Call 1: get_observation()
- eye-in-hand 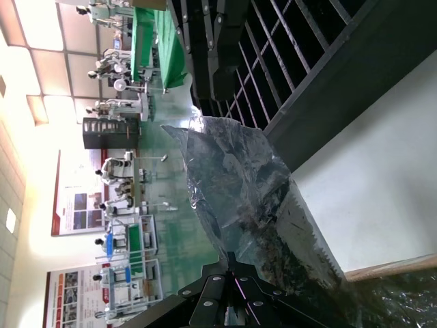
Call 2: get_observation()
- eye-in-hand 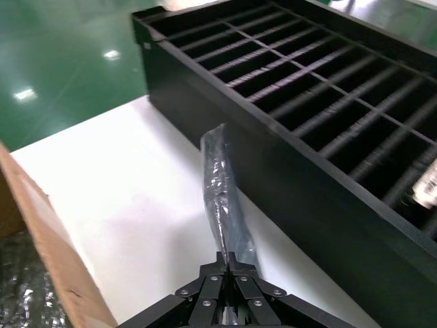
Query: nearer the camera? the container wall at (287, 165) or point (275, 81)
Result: the container wall at (287, 165)
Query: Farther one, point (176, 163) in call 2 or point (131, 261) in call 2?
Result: point (176, 163) in call 2
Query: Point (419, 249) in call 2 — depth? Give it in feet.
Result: 0.7 feet
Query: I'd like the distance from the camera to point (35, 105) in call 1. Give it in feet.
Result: 25.0 feet
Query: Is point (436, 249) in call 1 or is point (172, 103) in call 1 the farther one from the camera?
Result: point (172, 103) in call 1
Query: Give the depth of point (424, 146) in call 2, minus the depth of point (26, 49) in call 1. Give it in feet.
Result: -19.5 feet
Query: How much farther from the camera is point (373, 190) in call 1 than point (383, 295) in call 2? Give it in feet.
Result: 0.4 feet
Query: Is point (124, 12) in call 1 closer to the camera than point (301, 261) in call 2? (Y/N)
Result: N
